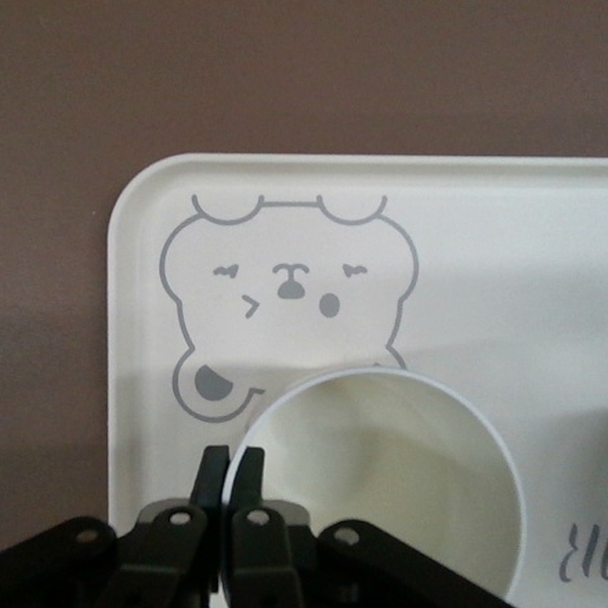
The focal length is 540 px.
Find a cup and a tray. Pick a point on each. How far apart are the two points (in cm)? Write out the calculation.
Cup: pixel (382, 447), depth ~ 20.8 cm
Tray: pixel (532, 282), depth ~ 22.0 cm
Difference in the image plane ~ 9.1 cm
Depth difference = 22.0 - 20.8 = 1.2 cm
Distance = sqrt(difference in the image plane**2 + depth difference**2) = sqrt(9.1**2 + 1.2**2) = 9.2 cm
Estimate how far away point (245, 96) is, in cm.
21.9
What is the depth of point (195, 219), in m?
0.21
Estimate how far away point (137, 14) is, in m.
0.22
